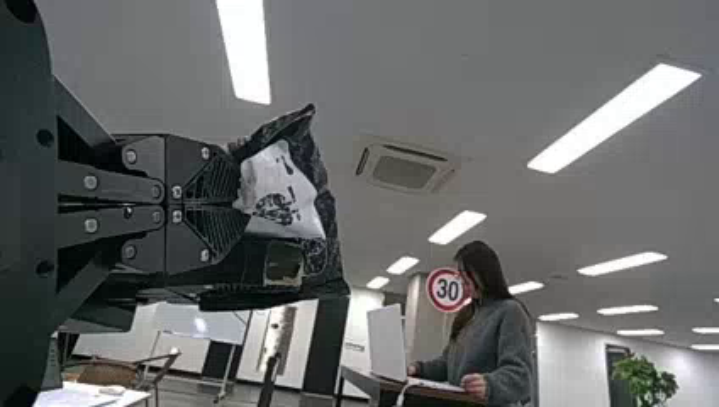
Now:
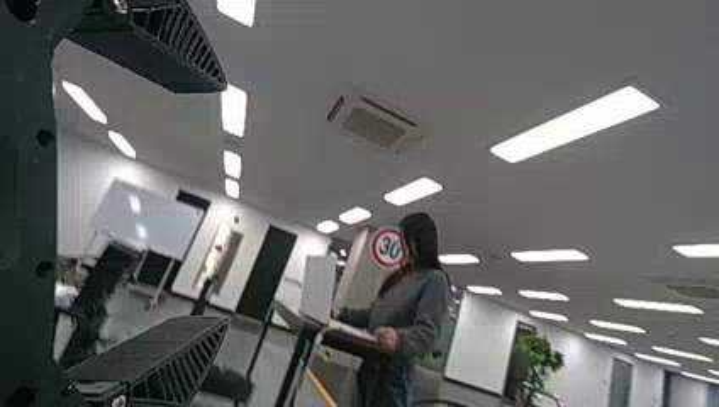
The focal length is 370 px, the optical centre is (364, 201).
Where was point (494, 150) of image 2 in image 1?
[531, 165]
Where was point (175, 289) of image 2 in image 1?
[240, 375]
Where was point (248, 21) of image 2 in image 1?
[266, 99]
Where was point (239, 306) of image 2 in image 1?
[306, 382]
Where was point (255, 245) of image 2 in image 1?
[309, 316]
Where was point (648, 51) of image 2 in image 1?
[671, 25]
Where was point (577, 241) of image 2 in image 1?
[650, 243]
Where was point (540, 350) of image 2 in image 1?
[643, 374]
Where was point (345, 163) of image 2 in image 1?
[382, 214]
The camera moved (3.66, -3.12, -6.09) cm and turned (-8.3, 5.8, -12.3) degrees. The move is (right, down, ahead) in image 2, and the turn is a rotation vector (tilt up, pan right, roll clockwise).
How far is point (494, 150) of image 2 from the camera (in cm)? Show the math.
Match in image 1: (531, 165)
Lens distortion: small
With the camera's turn undone = (531, 165) rotated by (8.3, -5.8, 12.3) degrees = (500, 145)
Shift in x = 500 - 494 = 6 px, too small to triangulate
Depth by eye ≈ 324.7 cm
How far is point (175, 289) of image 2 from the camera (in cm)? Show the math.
Match in image 1: (240, 375)
Lens distortion: small
With the camera's turn undone = (240, 375) rotated by (8.3, -5.8, 12.3) degrees = (176, 286)
Shift in y = 286 - 289 = -3 px, too small to triangulate
Depth by eye ≈ 685.7 cm
